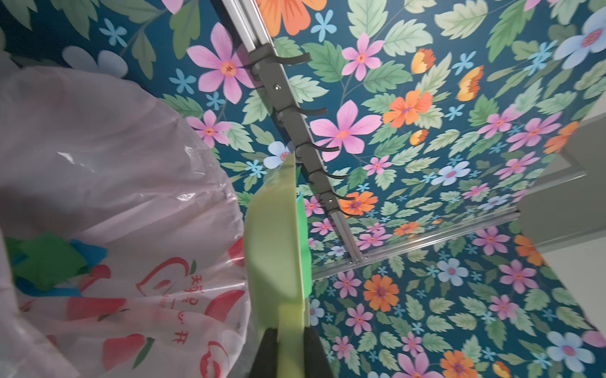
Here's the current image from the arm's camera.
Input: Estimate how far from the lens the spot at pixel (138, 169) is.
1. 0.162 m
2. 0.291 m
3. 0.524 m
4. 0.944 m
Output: 2
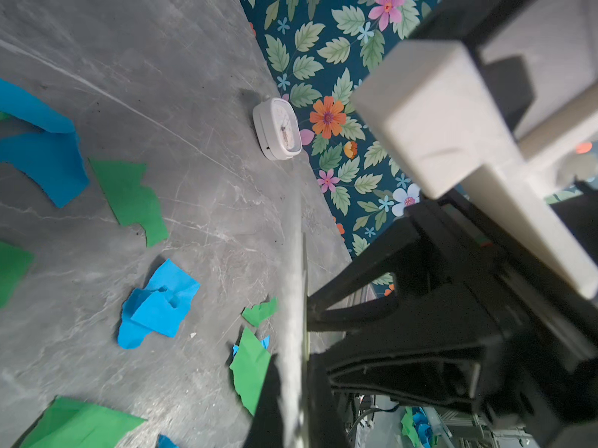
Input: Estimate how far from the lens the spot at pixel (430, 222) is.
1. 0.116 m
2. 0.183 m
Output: 1
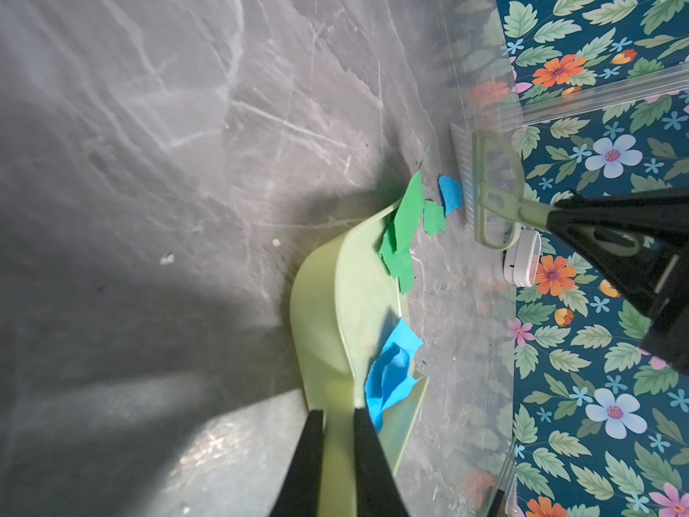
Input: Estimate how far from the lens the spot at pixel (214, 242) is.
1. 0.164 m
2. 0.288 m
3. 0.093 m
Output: 3
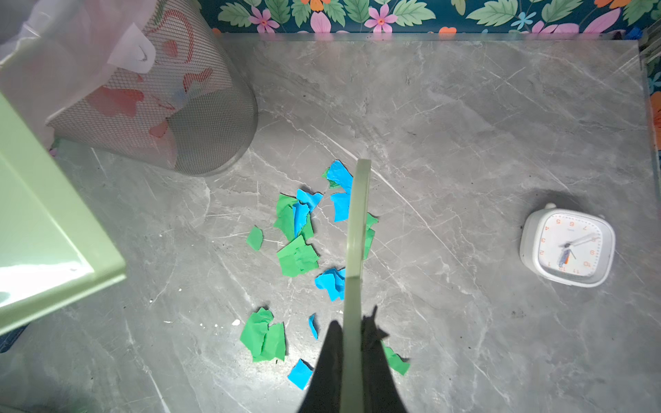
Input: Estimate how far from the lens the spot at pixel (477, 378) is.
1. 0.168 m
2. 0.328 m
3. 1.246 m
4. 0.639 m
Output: 2
